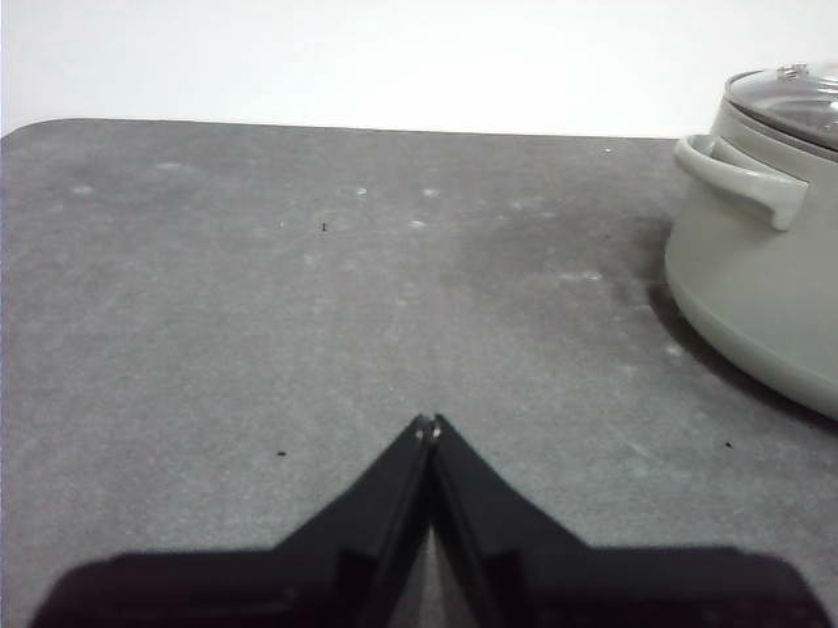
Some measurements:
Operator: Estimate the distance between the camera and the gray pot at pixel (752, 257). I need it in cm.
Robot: 30.4
